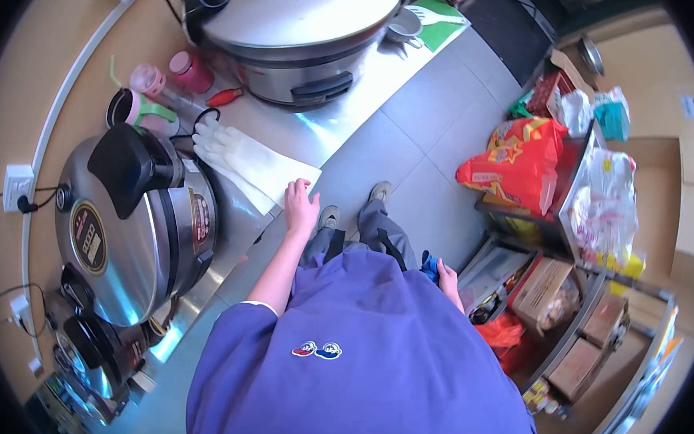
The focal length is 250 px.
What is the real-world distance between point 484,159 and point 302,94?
3.850 ft

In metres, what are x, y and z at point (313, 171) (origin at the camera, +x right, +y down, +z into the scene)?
(-0.087, -0.116, 0.625)

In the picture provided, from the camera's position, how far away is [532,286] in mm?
917

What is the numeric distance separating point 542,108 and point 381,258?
62.71 inches

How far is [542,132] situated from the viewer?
1.033 metres

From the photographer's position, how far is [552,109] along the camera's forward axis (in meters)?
1.133

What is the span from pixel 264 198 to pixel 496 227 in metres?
1.528

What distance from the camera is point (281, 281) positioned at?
44.2cm

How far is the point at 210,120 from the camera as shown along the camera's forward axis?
22.40 inches

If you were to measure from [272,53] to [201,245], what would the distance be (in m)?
0.424

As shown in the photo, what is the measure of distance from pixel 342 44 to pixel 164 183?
15.12 inches

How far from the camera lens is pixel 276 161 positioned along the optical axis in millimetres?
616

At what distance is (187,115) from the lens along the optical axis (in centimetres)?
57.0

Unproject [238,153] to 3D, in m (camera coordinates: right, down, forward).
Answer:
(-0.286, -0.165, 0.589)

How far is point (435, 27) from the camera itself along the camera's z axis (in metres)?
0.603

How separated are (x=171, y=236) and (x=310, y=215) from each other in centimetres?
30.3

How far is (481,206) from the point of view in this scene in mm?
1522

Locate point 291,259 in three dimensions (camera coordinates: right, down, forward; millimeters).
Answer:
(-112, 86, 484)
